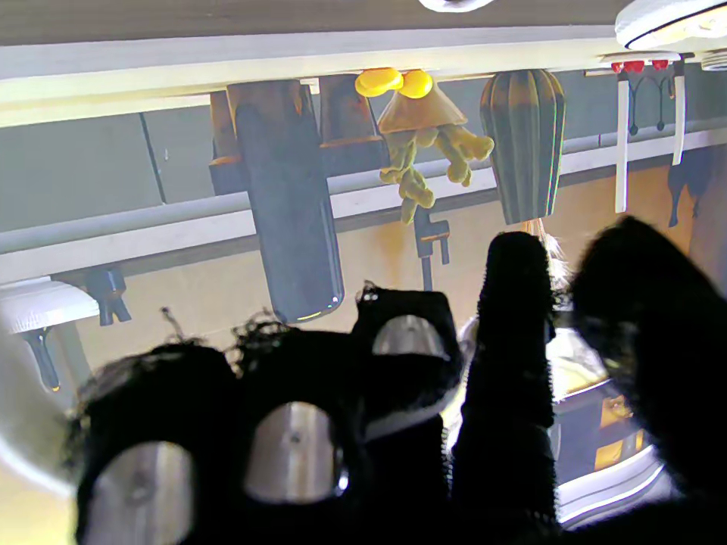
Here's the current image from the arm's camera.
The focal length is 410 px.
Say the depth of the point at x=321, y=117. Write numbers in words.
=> forty centimetres
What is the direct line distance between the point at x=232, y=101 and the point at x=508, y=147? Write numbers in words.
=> thirty-one centimetres
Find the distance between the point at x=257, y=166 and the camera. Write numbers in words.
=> thirty-nine centimetres
